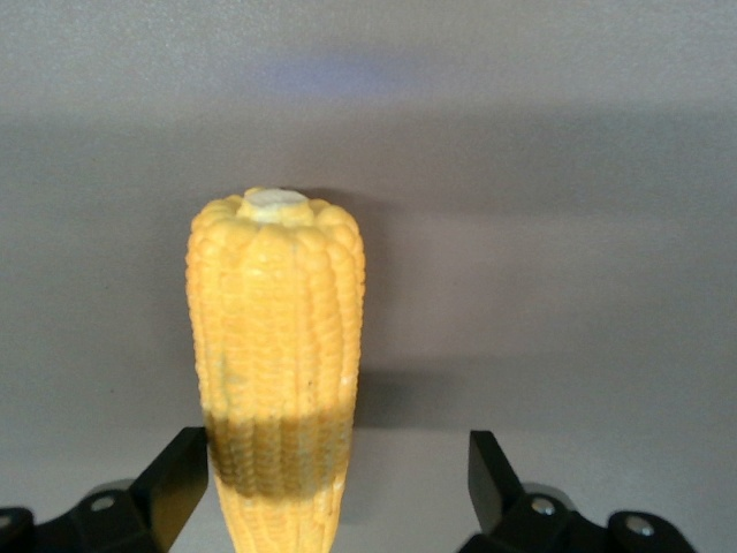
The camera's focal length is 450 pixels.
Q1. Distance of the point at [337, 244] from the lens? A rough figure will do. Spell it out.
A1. Twelve centimetres.

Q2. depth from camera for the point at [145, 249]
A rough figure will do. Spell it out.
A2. Fifteen centimetres.

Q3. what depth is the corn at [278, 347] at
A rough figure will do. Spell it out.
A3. Twelve centimetres.

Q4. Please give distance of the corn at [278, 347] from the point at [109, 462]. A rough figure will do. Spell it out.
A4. Fourteen centimetres.

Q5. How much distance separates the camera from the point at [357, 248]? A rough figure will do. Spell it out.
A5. Twelve centimetres.

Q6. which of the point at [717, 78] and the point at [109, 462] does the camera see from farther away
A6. The point at [109, 462].

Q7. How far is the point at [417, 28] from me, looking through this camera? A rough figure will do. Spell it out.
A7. Twelve centimetres.

